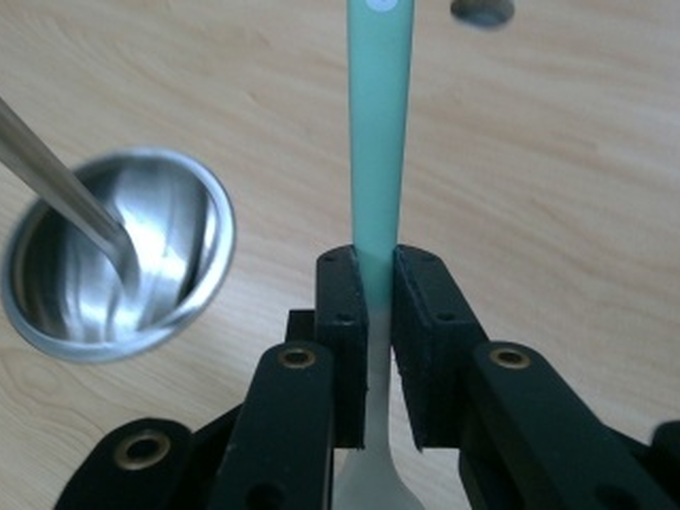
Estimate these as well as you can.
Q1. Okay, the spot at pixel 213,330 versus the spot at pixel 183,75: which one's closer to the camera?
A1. spot at pixel 213,330

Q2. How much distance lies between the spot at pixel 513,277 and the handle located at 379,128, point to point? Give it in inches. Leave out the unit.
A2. 8.0

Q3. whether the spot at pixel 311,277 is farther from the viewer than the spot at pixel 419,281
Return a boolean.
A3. True

